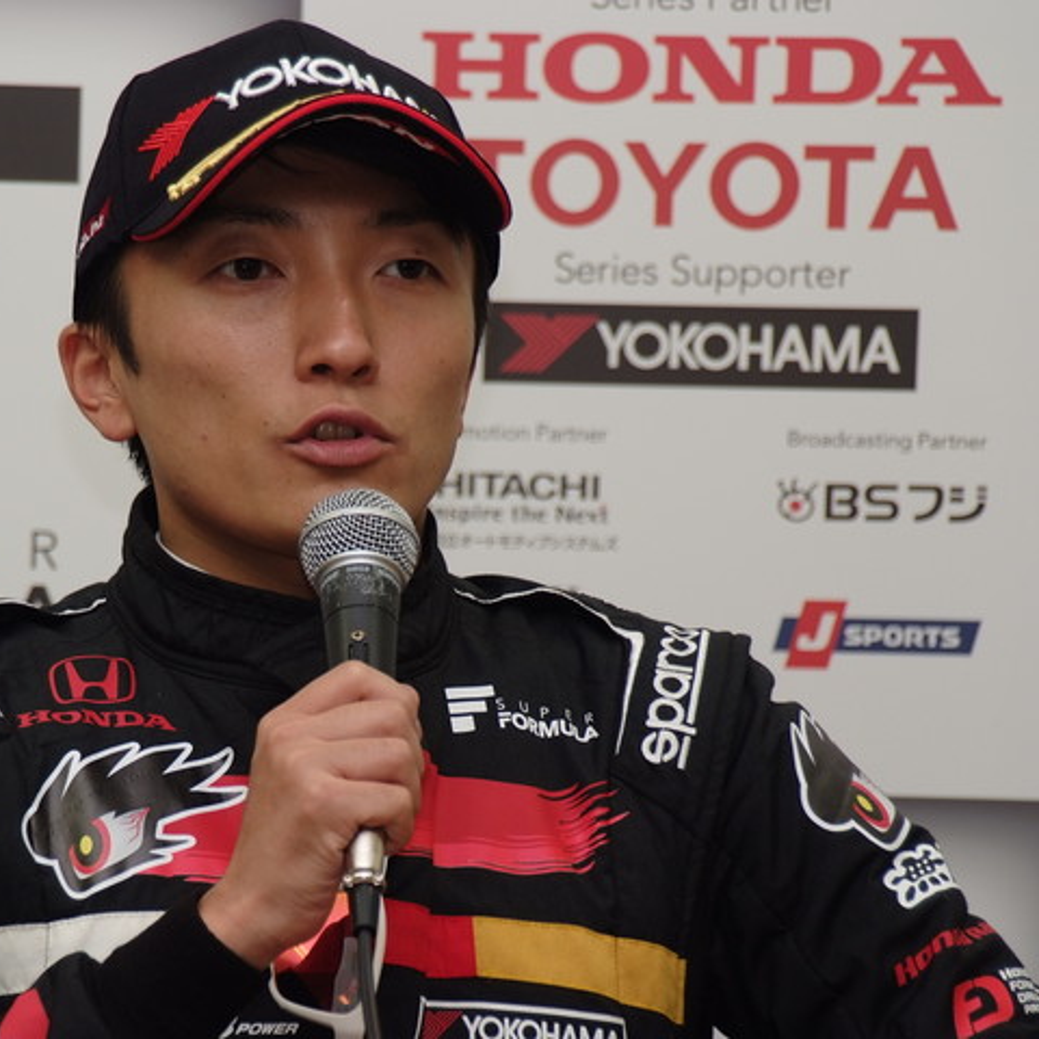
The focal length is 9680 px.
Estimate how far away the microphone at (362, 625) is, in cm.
405.8
